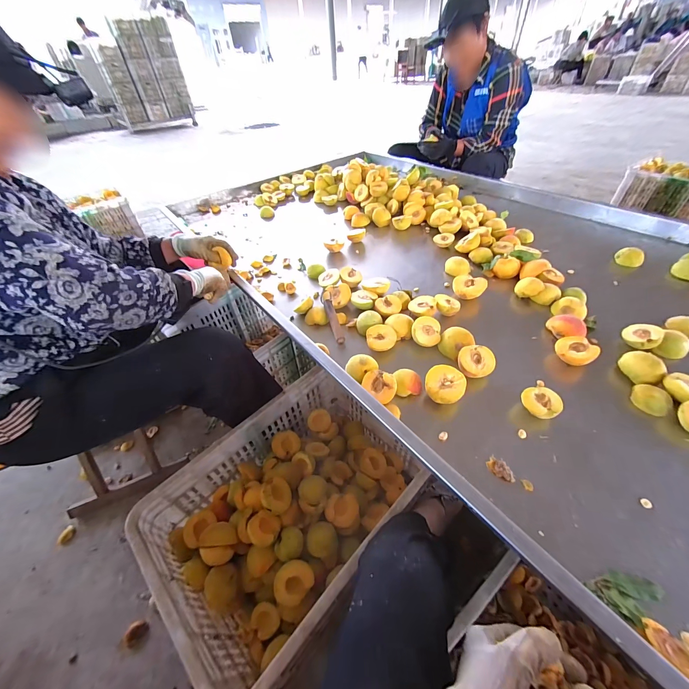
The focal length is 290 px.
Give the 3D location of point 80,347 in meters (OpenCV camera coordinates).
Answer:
(-0.513, 0.005, 0.570)

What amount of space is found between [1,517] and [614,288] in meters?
1.75

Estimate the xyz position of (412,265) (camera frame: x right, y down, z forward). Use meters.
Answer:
(0.202, -0.237, 0.879)

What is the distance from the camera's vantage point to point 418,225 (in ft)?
3.51

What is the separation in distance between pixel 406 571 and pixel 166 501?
1.654 ft

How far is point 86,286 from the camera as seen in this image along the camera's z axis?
42.7 cm

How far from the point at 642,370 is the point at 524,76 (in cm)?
156.5

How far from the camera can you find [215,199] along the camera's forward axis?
1.31 m

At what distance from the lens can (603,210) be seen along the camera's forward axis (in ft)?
3.39

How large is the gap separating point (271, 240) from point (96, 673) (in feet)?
3.72

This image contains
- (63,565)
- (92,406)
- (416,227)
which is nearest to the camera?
(92,406)

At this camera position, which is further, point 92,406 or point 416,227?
point 416,227

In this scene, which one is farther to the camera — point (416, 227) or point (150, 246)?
point (416, 227)

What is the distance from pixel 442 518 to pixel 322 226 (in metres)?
0.99

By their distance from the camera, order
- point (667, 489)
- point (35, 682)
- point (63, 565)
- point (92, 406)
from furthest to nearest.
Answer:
point (63, 565) > point (35, 682) > point (92, 406) > point (667, 489)

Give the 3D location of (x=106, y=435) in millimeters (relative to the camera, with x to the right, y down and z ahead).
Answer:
(-457, 175, 565)

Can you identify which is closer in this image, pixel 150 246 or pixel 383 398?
pixel 383 398

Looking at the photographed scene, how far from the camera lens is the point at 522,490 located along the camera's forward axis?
0.41 m

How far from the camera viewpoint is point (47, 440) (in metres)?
0.54

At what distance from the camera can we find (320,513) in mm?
647

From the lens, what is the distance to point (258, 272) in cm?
87.6

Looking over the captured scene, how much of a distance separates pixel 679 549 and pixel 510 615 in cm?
39.2

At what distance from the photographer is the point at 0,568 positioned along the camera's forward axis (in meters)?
0.73
